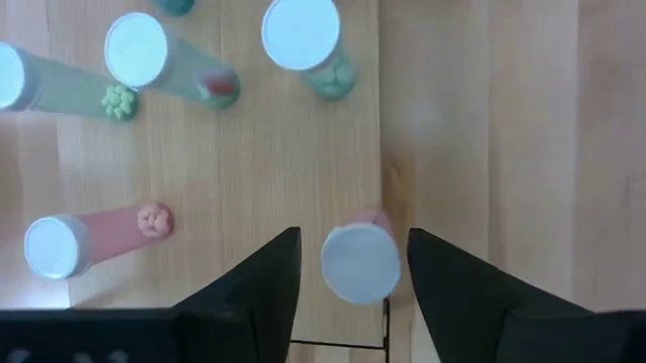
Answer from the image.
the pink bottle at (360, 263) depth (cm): 11
